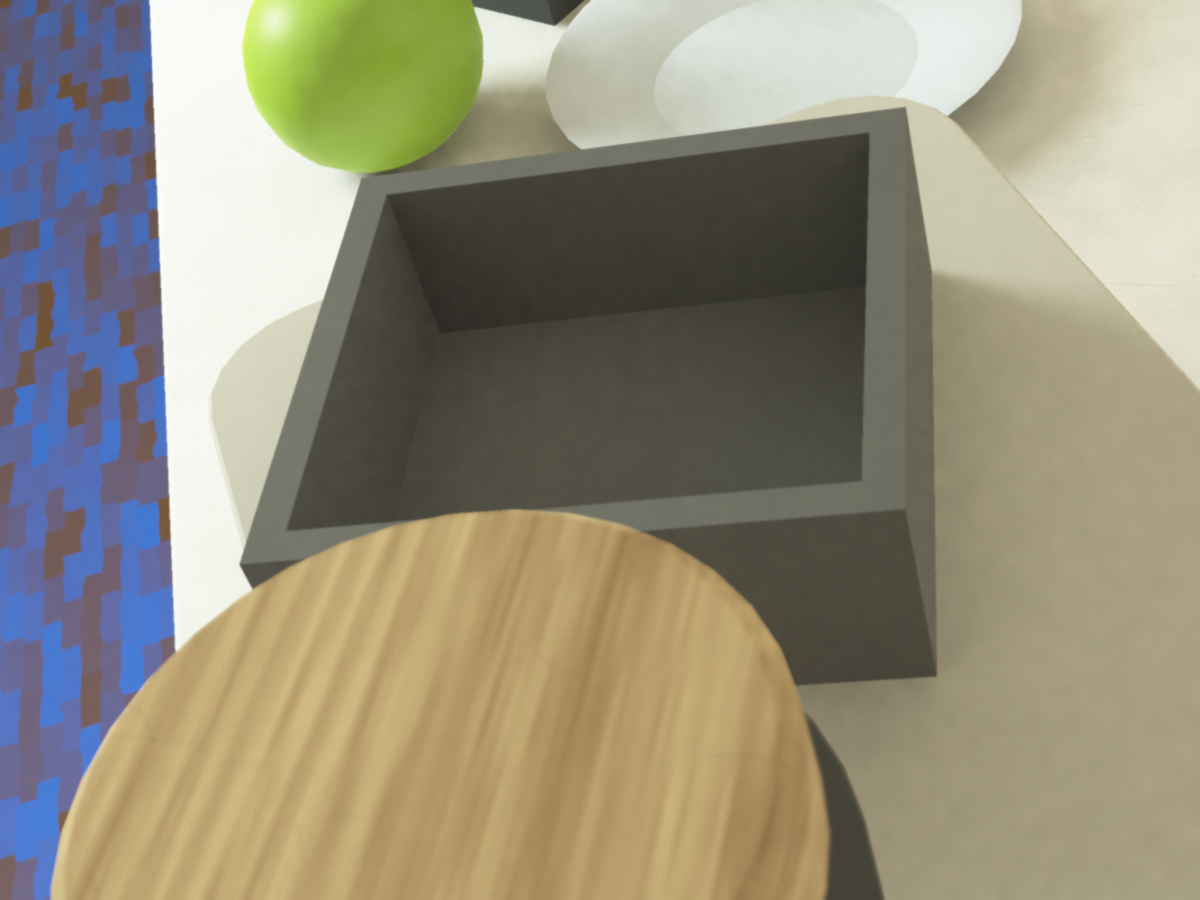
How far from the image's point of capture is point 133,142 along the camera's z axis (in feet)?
7.742

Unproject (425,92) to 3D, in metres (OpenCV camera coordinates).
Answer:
(-0.059, -0.120, 0.673)

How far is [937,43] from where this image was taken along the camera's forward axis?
2.229ft

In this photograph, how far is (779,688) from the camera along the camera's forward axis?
16.0 cm

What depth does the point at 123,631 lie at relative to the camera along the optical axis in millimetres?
1763

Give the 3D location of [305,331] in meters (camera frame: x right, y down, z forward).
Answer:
(-0.058, -0.023, 0.396)

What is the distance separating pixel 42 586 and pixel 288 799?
1740 millimetres

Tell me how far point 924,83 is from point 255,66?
8.87 inches

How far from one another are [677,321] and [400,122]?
33.1cm

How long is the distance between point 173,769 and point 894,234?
180 mm

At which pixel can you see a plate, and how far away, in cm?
[763,61], 70.3 cm

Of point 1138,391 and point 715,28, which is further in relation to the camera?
point 715,28

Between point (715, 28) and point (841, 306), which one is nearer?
point (841, 306)

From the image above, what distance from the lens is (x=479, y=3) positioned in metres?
0.780

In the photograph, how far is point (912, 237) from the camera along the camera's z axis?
1.076 feet

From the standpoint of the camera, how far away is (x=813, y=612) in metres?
0.291

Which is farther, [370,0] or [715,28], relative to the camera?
[715,28]

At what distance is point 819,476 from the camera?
12.96 inches
